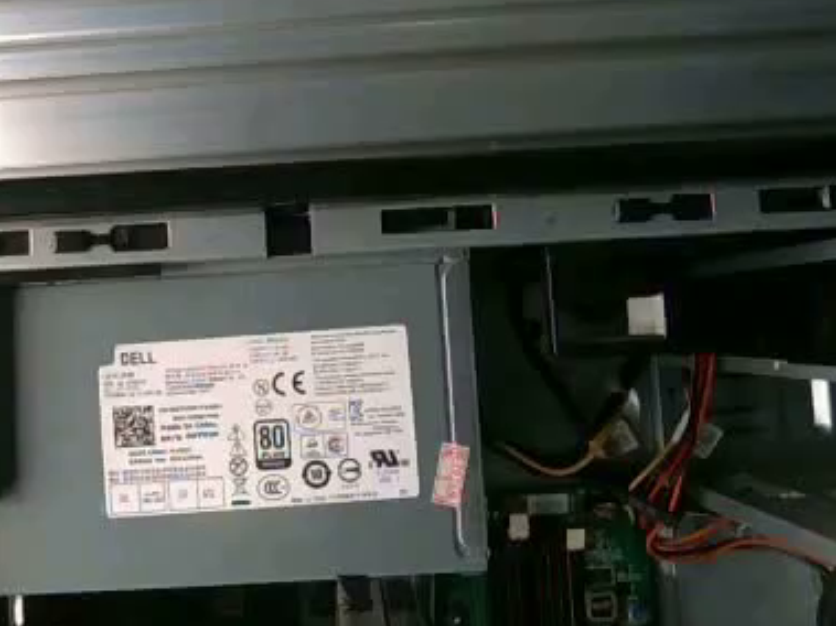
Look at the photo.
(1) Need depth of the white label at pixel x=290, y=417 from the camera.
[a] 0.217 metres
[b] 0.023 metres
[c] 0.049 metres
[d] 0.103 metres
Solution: a
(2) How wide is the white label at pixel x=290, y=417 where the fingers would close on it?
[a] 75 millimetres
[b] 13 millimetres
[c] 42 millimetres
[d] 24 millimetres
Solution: c
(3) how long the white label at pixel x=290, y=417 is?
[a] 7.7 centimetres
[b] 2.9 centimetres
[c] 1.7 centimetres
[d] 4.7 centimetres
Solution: a
